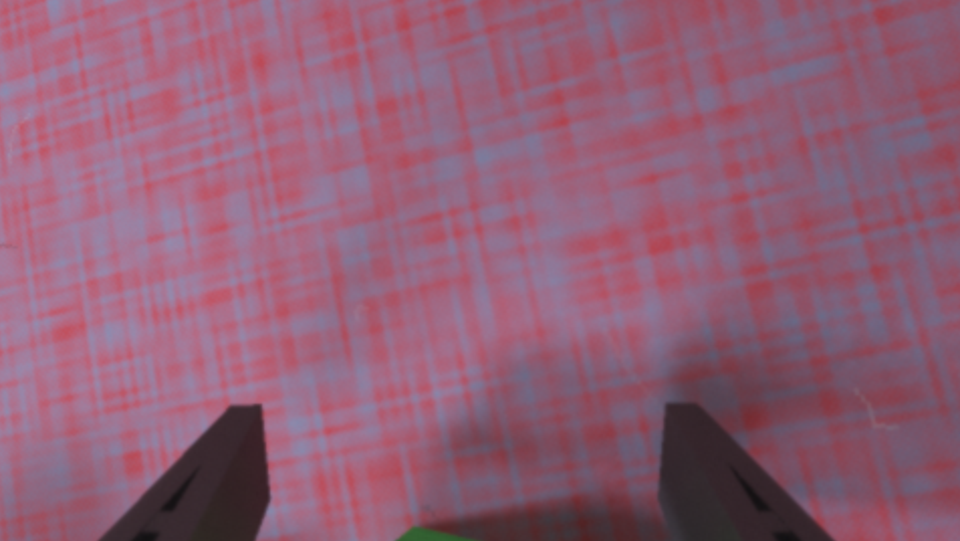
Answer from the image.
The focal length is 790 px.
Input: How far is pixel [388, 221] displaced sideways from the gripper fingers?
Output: left by 0.012 metres
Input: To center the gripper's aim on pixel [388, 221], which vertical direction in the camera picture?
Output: up
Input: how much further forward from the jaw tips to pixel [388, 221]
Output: about 0.027 metres
